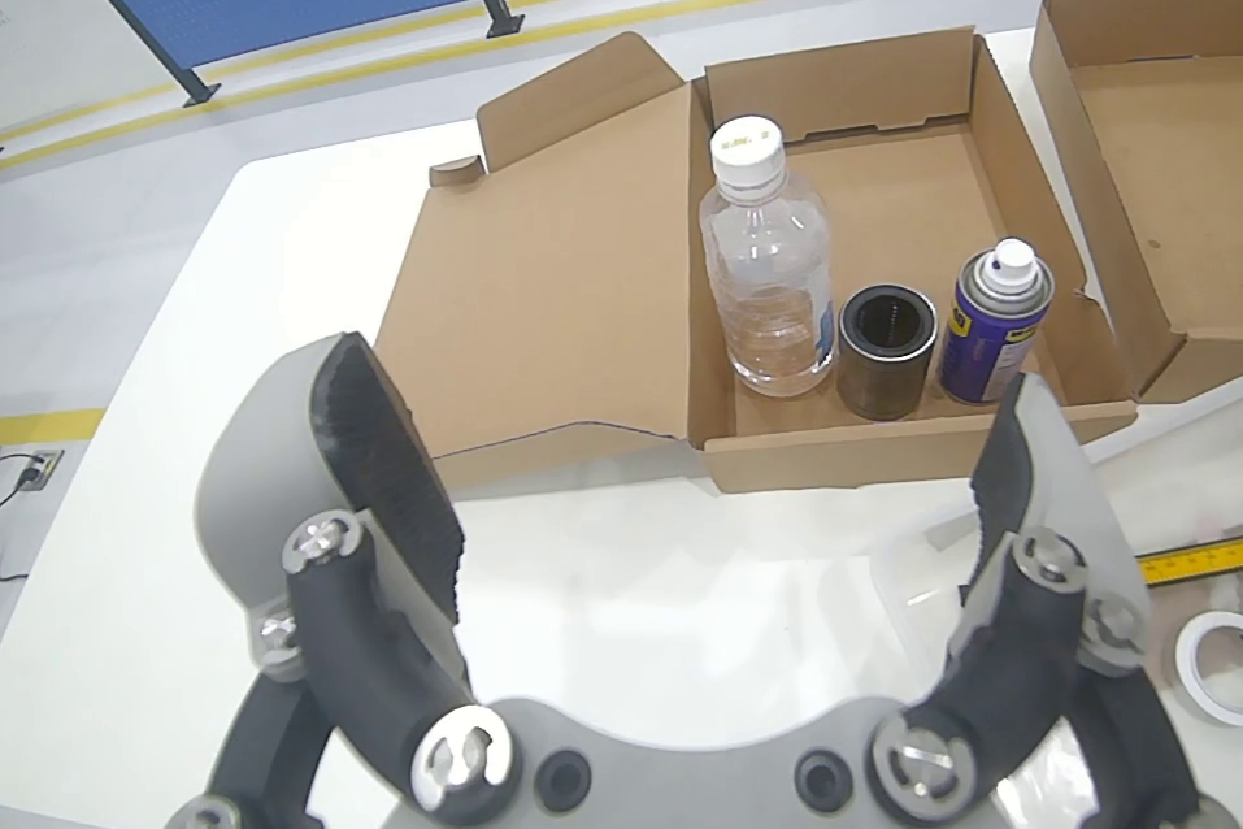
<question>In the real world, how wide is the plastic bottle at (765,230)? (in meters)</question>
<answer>0.061 m</answer>
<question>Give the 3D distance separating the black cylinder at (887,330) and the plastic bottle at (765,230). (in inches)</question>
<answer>They're about 3.8 in apart.</answer>
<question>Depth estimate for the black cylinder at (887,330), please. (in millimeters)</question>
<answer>Around 342 mm.</answer>
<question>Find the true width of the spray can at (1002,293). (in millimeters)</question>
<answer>About 42 mm, judging by the image.</answer>
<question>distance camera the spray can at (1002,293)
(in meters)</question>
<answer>Somewhere near 0.289 m.</answer>
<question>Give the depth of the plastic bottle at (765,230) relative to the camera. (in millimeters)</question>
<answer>Looks like 296 mm.</answer>
